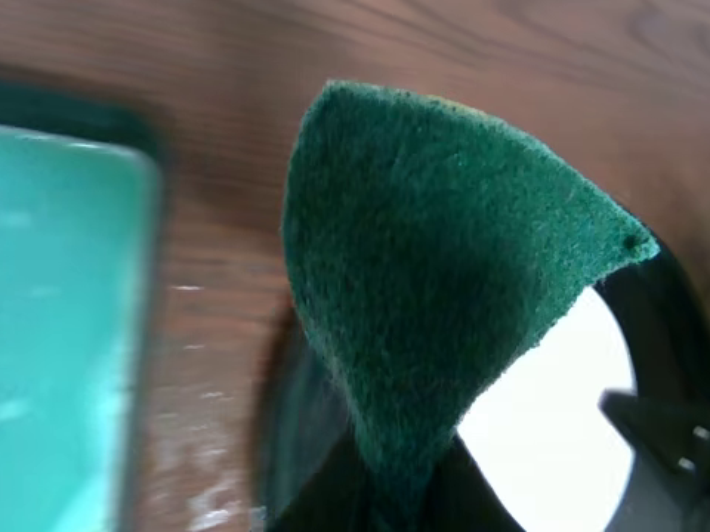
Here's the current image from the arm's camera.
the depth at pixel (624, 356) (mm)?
334 mm

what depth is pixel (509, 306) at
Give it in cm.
7.8 cm

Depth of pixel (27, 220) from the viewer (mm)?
230 mm

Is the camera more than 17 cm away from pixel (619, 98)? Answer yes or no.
Yes

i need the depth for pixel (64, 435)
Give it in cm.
22.3 cm

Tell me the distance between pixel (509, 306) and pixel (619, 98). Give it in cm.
38.4 cm

